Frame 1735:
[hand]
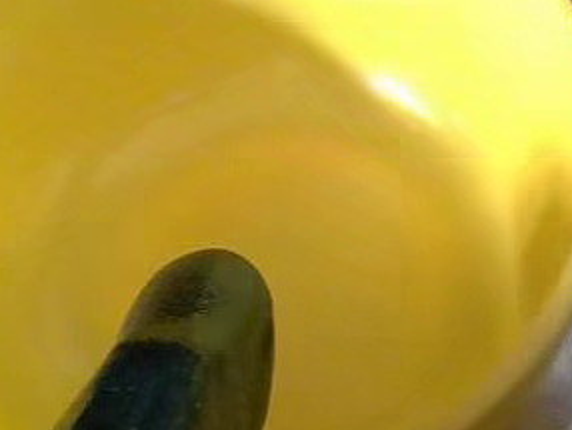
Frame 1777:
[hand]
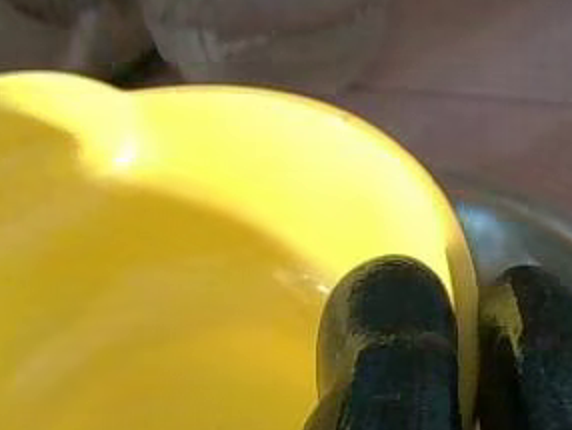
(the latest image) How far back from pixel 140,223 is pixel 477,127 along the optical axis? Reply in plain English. Just about 0.093 m.
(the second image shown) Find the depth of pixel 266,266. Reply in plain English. 0.155 m or so.
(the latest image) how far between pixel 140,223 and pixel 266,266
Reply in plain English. My estimate is 0.027 m.
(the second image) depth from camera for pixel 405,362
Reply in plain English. Maybe 0.071 m.
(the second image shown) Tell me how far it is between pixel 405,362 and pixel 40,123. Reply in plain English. Straight line: 0.114 m.
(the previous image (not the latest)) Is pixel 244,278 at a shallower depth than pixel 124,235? Yep
